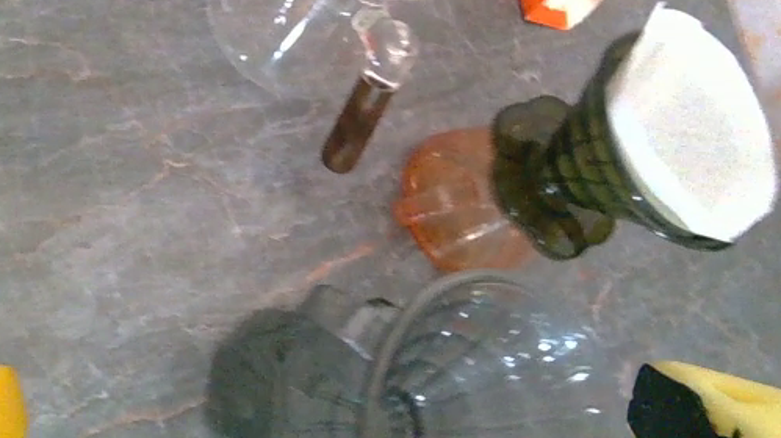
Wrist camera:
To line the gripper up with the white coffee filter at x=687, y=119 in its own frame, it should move 16.4 cm right and 2.8 cm down.
